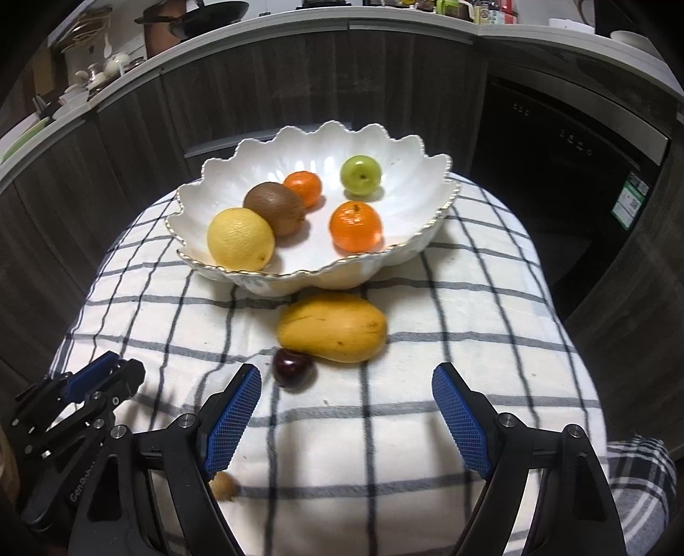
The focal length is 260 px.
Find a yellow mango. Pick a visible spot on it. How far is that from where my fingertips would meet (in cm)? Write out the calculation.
Where the fingertips would meet: at (348, 368), depth ≈ 12.9 cm
Yellow mango: at (328, 325), depth ≈ 16.5 cm
Forward = object depth - fingertip depth = 16.5 - 12.9 = 3.6 cm
Right of the fingertips ≈ -1.2 cm
Down from the fingertips ≈ -1.8 cm
Distance = √(forward² + right² + down²) = √(3.6² + (-1.2)² + (-1.8)²) = 4.2 cm
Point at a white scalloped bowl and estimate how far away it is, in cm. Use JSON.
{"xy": [417, 193], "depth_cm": 26.2}
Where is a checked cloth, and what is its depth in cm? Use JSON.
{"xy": [352, 464], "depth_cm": 13.8}
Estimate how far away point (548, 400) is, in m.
0.147
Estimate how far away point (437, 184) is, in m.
0.233
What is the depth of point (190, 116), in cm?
59.7
